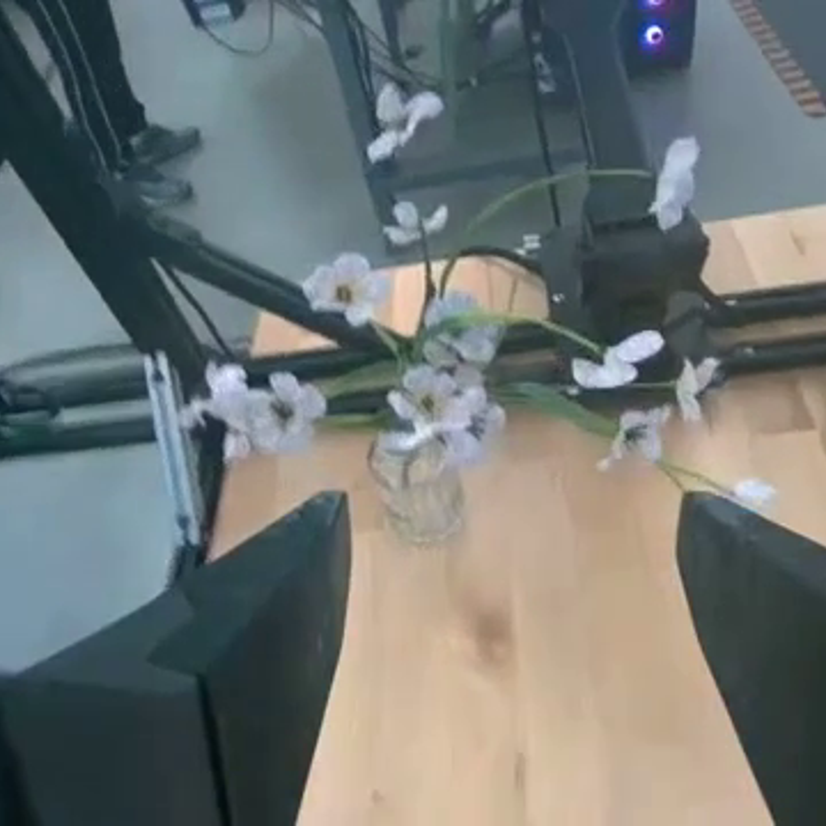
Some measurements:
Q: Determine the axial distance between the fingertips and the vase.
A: Roughly 0.387 m
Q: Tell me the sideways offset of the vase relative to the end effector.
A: Left 0.017 m
